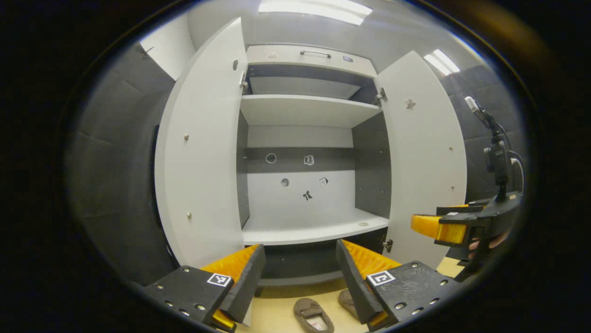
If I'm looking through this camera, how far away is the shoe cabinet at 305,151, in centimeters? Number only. 69
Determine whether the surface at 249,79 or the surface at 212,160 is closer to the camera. surface at 212,160
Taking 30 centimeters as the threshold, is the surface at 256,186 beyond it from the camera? Yes.
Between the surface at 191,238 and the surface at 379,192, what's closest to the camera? surface at 191,238
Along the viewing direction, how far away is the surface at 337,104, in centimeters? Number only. 51
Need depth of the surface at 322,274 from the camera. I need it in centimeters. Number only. 44
